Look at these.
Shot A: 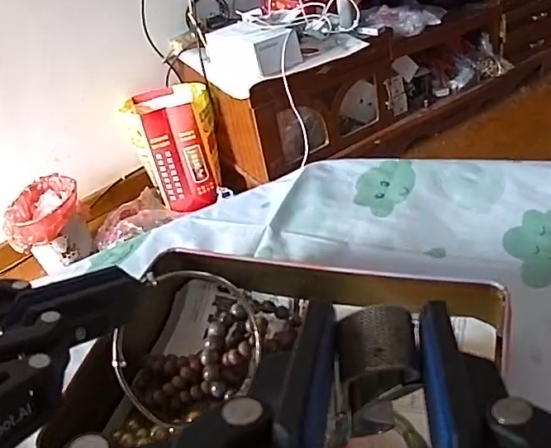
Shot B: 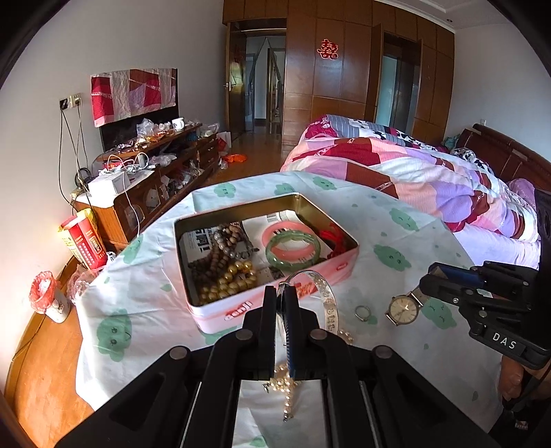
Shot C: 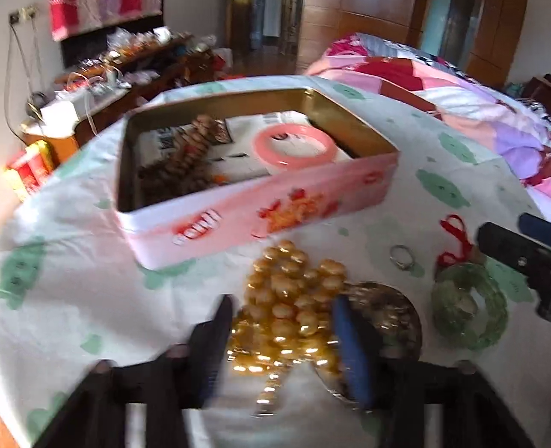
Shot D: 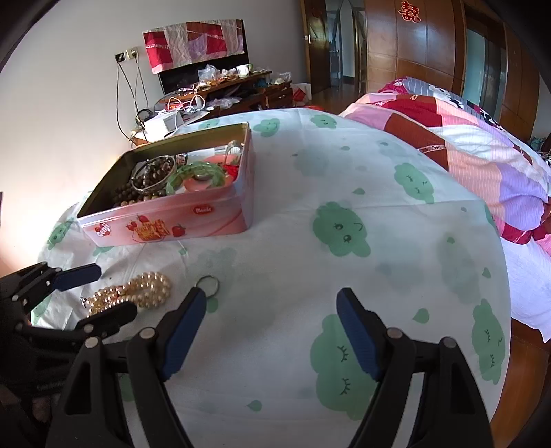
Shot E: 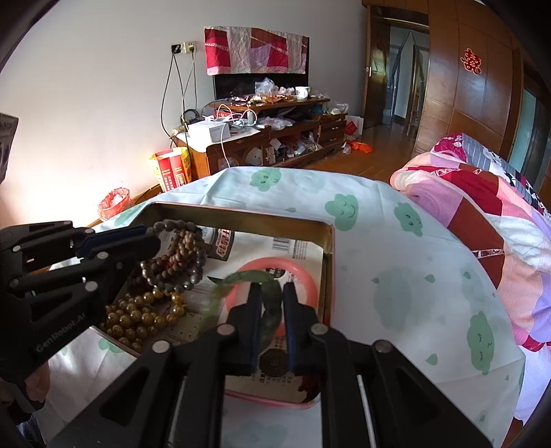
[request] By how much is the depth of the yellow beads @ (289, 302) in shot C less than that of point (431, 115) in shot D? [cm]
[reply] 34.3
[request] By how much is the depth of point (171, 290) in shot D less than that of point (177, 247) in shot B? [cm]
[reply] 6.8
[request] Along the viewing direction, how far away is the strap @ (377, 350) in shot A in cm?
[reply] 10.7
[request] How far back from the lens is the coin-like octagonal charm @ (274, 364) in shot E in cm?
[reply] 13.5
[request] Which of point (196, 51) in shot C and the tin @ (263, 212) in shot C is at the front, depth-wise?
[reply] tin @ (263, 212) in shot C
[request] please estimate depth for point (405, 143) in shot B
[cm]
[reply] 116.0
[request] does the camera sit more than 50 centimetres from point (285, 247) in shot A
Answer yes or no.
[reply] no
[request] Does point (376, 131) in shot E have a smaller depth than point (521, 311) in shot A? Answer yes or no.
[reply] no
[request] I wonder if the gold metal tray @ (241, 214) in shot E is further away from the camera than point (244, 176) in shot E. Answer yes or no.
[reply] no
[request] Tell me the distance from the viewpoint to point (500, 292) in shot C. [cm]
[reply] 12.5
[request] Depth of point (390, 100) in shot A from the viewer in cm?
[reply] 142.1
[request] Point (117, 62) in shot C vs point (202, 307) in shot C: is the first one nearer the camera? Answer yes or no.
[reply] no
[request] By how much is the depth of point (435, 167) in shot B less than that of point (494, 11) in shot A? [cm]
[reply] 81.6
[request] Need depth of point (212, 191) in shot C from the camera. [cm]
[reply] 13.1
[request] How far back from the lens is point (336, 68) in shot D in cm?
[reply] 297.6
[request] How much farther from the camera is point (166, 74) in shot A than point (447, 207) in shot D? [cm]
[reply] 132.7
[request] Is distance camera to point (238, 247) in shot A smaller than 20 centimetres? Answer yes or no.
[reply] no
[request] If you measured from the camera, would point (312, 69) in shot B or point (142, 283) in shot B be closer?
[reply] point (142, 283) in shot B
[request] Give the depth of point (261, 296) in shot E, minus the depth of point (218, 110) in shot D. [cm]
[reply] -107.9
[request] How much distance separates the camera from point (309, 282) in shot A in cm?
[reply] 27.6
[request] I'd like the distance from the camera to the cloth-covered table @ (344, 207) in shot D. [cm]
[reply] 18.5
